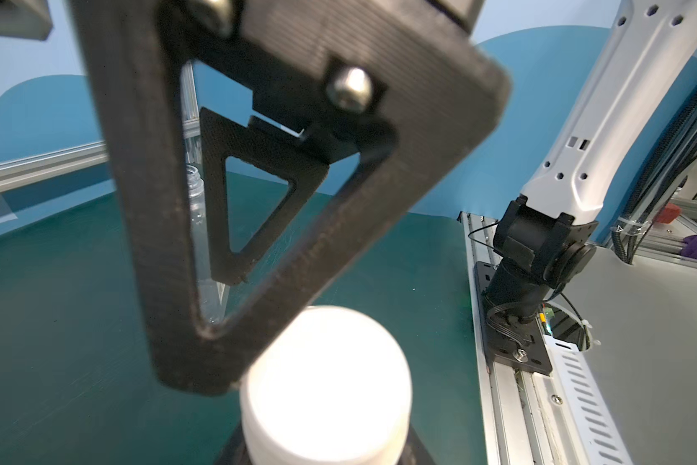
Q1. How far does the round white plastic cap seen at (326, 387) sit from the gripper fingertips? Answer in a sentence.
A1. The round white plastic cap seen at (326, 387) is located 4.1 cm from the end effector's fingertips.

